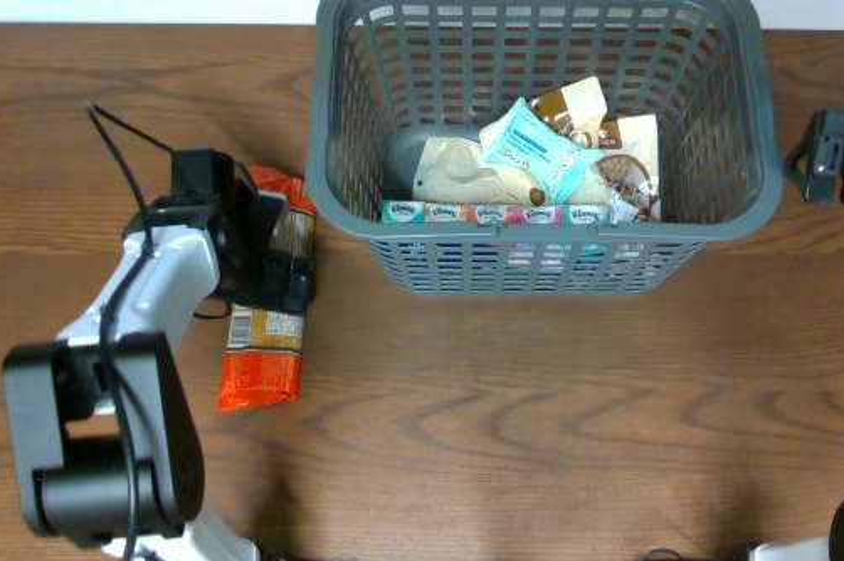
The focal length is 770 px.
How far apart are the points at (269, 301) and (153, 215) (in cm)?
19.4
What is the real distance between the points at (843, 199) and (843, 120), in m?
0.059
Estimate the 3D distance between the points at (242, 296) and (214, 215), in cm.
18.0
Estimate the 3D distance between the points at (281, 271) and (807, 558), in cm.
56.7
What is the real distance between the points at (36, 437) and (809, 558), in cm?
54.2
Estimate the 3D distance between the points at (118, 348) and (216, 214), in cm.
22.3
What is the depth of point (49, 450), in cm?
45.3
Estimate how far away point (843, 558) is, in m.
0.488
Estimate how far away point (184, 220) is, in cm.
63.2
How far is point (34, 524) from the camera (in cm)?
45.7
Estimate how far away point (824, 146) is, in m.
0.556
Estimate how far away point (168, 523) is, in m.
0.466
